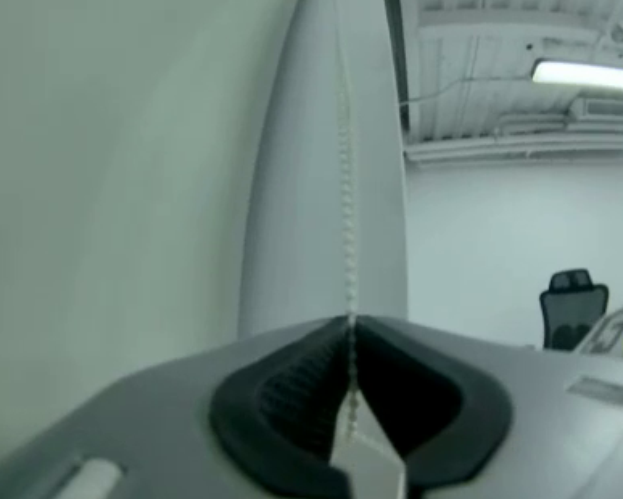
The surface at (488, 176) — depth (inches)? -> 78.7 in
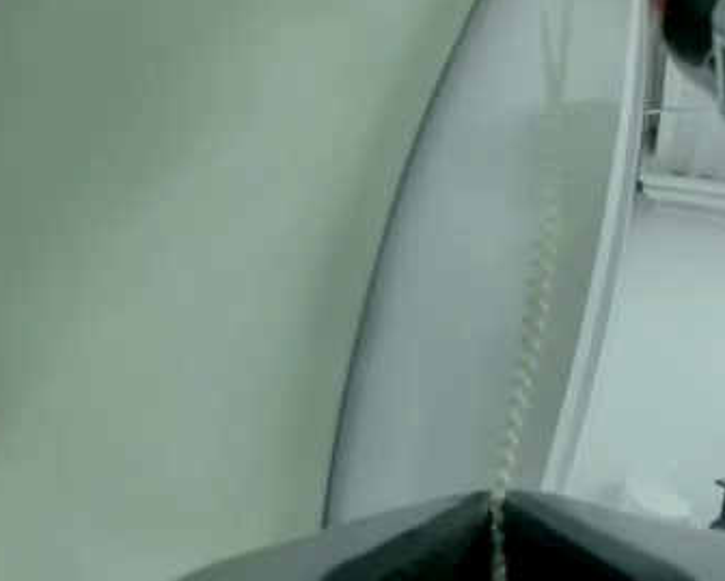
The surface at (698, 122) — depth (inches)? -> 46.1 in
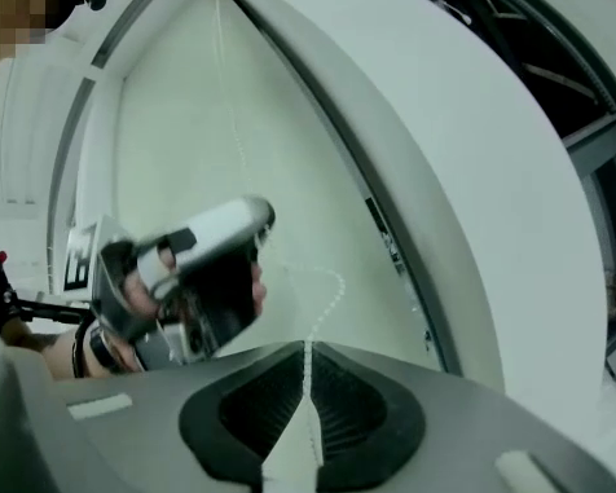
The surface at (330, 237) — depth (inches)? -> 10.6 in
